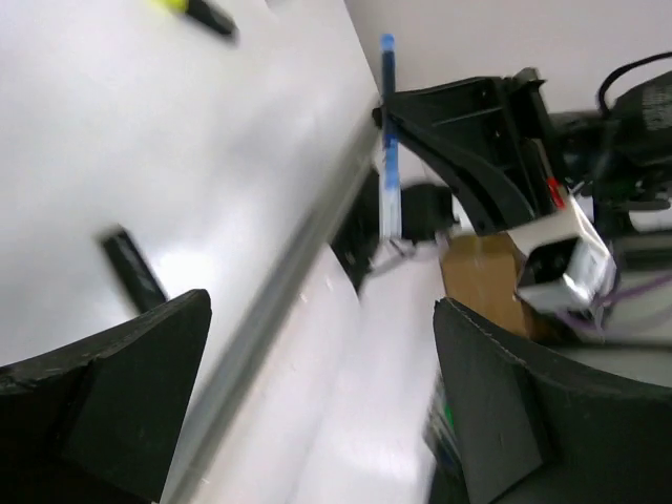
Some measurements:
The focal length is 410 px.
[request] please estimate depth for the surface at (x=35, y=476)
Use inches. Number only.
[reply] 2.7
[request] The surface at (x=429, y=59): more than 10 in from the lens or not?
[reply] yep
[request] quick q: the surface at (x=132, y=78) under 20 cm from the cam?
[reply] nope
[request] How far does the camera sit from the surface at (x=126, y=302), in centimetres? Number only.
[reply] 32.9
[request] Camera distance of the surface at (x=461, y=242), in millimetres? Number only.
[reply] 991
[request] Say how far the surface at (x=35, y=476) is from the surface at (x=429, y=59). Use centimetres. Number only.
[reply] 79.8
